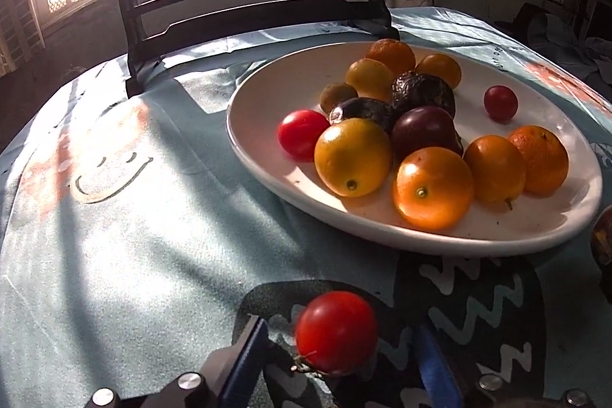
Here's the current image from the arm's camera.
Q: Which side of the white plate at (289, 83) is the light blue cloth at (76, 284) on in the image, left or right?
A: left
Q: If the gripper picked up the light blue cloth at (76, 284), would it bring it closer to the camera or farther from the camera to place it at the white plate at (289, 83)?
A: farther
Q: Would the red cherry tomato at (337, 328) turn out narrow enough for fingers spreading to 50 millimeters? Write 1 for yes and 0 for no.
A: 1
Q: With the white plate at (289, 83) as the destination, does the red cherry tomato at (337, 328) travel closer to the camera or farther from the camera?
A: farther
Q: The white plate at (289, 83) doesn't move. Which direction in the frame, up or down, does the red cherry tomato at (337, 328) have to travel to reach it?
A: up
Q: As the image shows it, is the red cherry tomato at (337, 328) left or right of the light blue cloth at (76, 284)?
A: right
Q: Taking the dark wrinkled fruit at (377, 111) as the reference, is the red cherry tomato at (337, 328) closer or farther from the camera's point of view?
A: closer
